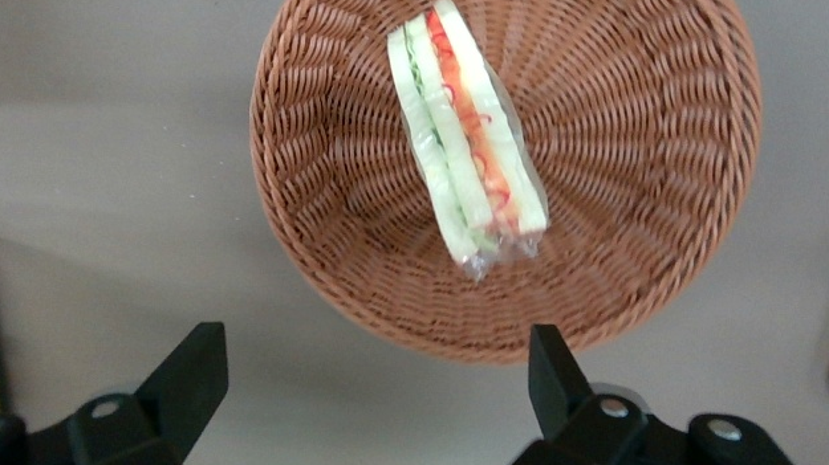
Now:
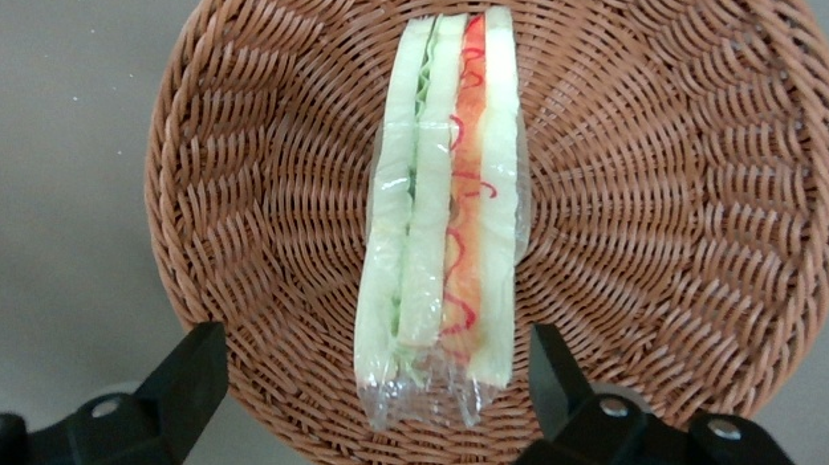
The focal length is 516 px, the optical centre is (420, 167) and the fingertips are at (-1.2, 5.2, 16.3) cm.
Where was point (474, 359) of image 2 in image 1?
[520, 217]
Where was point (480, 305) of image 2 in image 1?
[509, 186]
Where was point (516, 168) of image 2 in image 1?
[497, 98]
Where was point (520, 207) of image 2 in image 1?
[510, 120]
